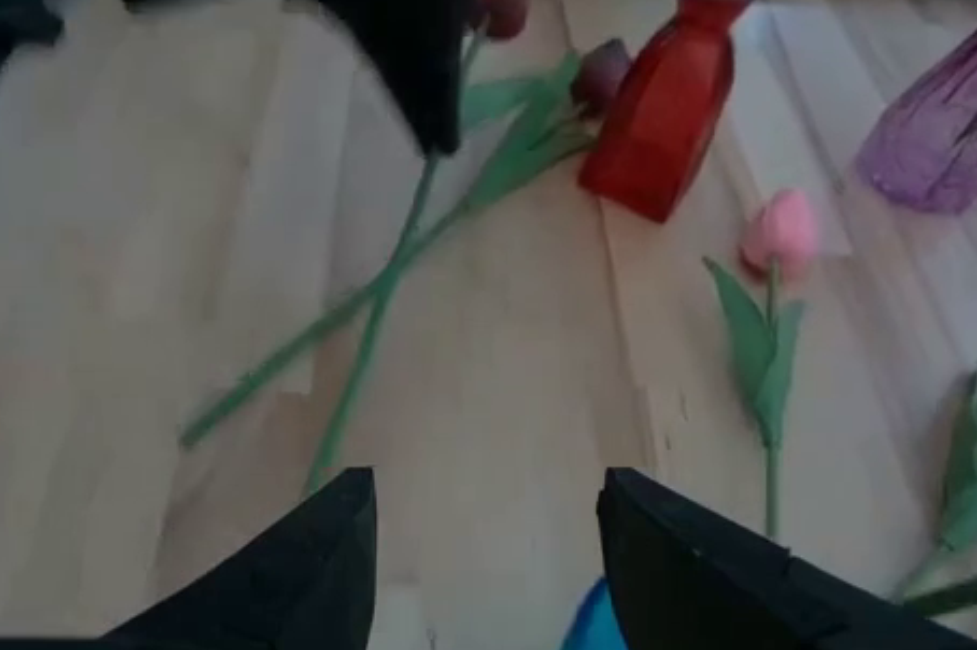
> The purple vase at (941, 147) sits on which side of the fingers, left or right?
right
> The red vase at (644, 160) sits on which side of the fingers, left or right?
right
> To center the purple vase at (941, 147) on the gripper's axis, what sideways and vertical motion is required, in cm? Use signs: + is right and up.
(26.1, 4.0)
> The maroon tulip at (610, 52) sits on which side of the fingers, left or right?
right
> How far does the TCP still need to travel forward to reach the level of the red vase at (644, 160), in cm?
26.6
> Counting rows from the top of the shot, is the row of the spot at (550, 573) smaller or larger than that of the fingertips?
larger
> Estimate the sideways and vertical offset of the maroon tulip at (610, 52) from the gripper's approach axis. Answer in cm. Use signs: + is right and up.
(8.9, 8.8)
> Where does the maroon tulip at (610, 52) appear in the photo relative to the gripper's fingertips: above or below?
above
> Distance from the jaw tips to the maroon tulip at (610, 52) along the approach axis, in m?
0.329
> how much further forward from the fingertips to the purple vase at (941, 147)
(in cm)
29.1
